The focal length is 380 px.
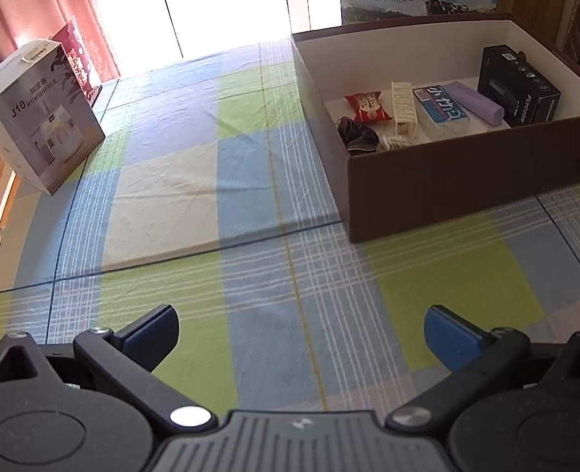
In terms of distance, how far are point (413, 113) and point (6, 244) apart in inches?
23.09

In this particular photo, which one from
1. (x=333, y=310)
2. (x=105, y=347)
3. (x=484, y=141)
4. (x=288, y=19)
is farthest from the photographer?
(x=288, y=19)

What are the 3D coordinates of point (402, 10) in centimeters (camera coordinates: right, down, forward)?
(19.0, -38.0, 53.9)

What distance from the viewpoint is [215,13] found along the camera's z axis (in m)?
1.502

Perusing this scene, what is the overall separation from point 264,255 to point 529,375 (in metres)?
0.320

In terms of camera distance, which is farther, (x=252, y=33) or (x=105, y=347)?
(x=252, y=33)

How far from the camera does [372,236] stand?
374mm

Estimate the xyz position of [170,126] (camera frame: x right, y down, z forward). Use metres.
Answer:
(-0.182, -0.164, 0.535)

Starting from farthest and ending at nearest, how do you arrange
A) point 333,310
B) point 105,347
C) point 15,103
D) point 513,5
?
point 513,5
point 15,103
point 333,310
point 105,347

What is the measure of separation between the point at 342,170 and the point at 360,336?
14.6 centimetres

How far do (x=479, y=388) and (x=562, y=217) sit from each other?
402 mm

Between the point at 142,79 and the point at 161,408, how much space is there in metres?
0.711

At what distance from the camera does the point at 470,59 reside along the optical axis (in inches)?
19.04

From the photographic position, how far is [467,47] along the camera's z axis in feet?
1.524

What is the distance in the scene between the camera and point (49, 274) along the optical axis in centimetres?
40.3

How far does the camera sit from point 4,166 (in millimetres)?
1134

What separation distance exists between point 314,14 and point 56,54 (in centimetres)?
149.0

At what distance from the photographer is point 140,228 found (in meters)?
0.428

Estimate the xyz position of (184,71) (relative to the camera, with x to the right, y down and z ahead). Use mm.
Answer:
(-198, -300, 632)

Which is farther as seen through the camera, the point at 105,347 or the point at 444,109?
the point at 444,109

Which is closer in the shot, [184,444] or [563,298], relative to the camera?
[184,444]

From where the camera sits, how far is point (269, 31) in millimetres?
1628

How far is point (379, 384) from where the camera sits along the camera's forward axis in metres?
0.294
